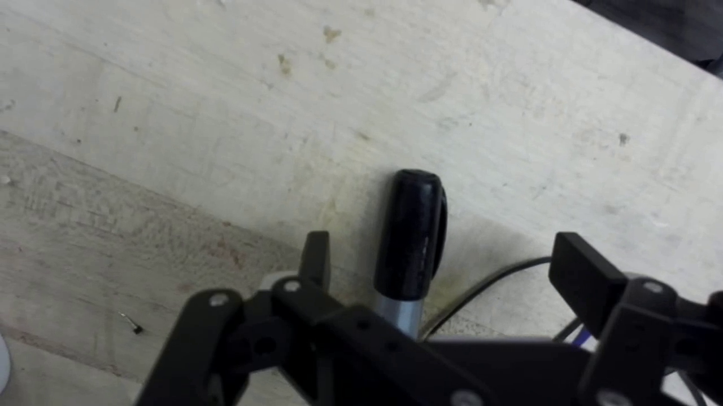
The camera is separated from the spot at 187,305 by 4.1 in.
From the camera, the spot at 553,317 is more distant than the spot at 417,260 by 1.1 in.
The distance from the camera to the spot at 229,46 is 6.3 in.
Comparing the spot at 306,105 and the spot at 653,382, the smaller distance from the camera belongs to the spot at 653,382.
